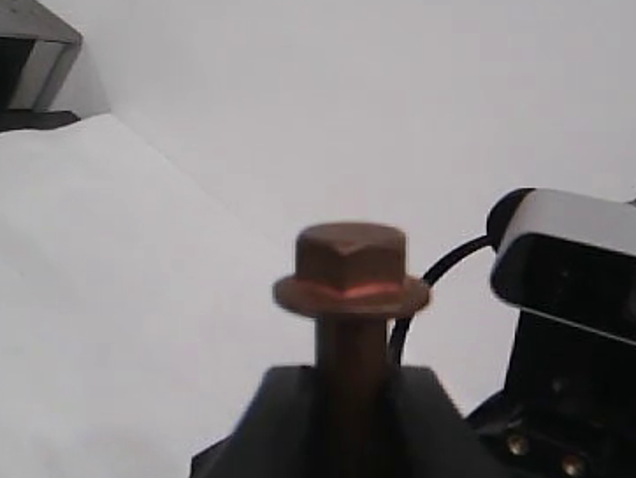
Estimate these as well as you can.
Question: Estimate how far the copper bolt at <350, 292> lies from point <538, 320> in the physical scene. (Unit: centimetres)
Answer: approx. 11.8 centimetres

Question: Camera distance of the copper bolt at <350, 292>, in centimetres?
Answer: approx. 10.3 centimetres

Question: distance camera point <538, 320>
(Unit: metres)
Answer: approx. 0.209 metres

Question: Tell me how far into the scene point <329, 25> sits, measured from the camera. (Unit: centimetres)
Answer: approx. 74.5 centimetres

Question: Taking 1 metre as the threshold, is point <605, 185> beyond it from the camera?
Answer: no

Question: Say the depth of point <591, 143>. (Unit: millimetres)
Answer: approx. 682 millimetres

